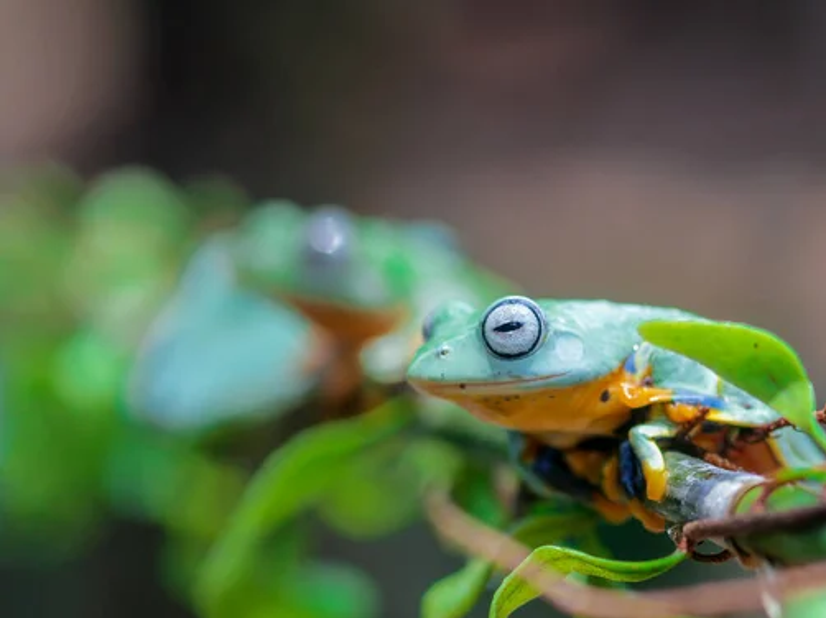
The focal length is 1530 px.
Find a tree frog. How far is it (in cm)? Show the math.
Pixel: (591, 398)
Endpoints: (426, 342), (818, 461)
Span in the image = √((818 - 426)² + (461 - 342)²) = 410 px
Real span ≈ 5.1 cm
Depth = focal length · real span / span in the image = 1530 · 5.1 / 410 = 19.0 cm
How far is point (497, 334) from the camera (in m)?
0.187
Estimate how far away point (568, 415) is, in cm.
19.1
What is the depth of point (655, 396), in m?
0.190
